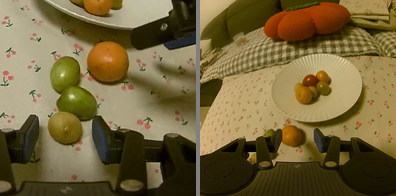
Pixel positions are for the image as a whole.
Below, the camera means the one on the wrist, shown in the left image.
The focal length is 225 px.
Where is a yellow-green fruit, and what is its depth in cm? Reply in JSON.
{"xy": [64, 127], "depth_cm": 16.2}
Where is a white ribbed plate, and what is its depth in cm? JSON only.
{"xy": [147, 7], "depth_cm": 30.4}
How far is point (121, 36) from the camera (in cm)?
27.6
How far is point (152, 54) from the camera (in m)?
0.263
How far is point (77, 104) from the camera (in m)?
0.178
